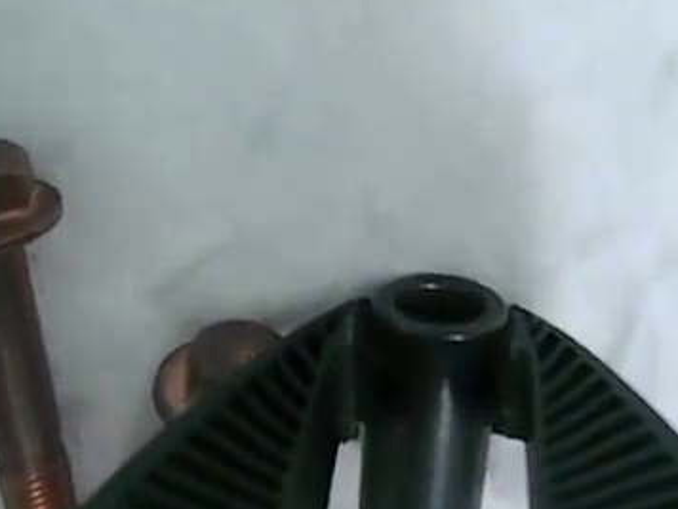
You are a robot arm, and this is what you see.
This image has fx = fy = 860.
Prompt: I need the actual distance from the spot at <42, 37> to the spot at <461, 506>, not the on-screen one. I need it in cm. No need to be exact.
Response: It comes to 9 cm.

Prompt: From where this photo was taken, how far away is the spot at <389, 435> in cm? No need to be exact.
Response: Depth: 13 cm.

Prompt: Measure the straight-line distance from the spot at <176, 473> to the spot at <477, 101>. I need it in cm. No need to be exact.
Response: It's about 6 cm.

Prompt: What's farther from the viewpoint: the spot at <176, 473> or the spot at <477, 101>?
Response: The spot at <477, 101> lies farther out.

